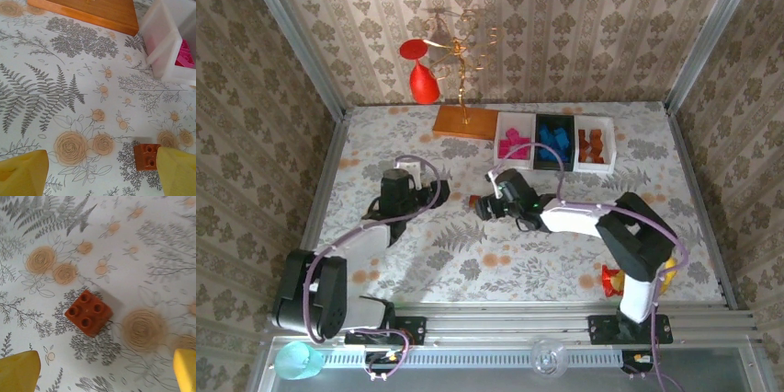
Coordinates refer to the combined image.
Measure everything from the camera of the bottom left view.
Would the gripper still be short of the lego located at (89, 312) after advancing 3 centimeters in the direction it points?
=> Yes.
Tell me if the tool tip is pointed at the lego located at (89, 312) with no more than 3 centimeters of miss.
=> Yes.
